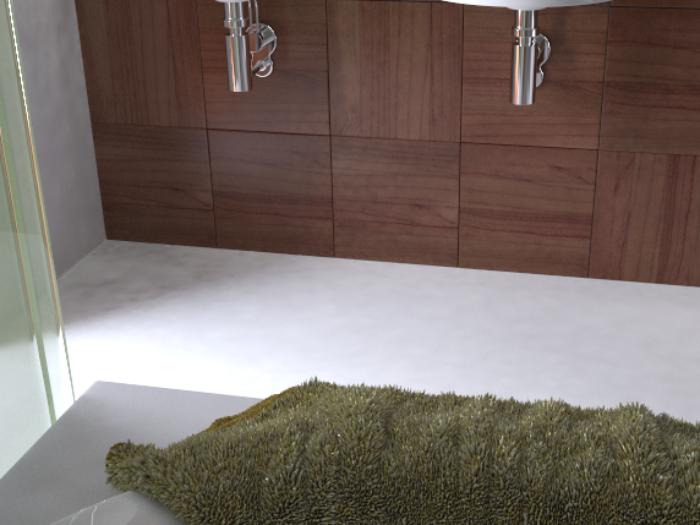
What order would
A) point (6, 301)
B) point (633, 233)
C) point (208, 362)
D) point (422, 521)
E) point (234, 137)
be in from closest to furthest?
point (422, 521)
point (6, 301)
point (208, 362)
point (633, 233)
point (234, 137)

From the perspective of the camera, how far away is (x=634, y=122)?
2431 mm

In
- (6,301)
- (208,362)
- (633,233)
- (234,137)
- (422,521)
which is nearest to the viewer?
(422,521)

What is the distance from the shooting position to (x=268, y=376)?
7.18 ft

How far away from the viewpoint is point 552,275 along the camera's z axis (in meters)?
2.62

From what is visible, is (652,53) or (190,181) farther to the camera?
(190,181)

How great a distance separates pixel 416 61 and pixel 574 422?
1566 mm

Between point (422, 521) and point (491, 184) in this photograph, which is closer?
point (422, 521)

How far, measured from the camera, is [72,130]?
2.70m

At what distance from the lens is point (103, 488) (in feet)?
3.45

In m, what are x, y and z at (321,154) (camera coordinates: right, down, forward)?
(-0.07, -0.26, 2.65)

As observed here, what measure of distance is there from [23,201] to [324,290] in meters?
1.49

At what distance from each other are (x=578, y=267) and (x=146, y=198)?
3.65 ft

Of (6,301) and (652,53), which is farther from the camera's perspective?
(652,53)

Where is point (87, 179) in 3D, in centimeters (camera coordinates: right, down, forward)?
(-67, -21, 279)

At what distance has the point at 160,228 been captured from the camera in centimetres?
285

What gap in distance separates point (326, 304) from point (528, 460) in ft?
5.11

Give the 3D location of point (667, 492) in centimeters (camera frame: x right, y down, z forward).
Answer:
(27, 20, 92)

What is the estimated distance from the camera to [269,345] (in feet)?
7.59

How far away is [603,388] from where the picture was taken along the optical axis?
2.11 metres

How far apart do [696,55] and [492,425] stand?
1.56 metres

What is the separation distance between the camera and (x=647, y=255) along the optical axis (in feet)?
8.33

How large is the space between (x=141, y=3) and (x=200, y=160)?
1.30 feet
